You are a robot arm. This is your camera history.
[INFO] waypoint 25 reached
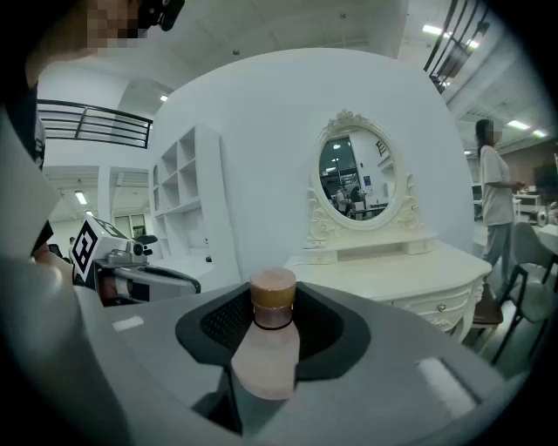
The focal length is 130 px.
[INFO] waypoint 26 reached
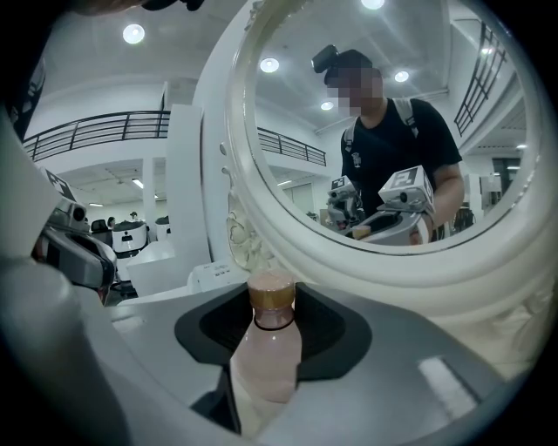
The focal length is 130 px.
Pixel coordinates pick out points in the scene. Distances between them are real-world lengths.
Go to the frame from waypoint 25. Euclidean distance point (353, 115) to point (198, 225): 156.9 cm
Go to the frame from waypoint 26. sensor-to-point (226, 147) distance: 27.0 cm
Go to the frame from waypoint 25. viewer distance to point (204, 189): 86.4 cm
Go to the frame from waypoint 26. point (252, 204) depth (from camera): 20.9 cm
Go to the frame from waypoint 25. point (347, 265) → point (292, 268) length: 28.6 cm
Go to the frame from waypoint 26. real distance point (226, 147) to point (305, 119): 442.5 cm
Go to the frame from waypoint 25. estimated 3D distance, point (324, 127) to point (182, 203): 119.2 cm
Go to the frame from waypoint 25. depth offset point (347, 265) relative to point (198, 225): -64.5 cm
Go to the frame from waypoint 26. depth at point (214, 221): 71.0 cm
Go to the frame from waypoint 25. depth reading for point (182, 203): 96.4 cm
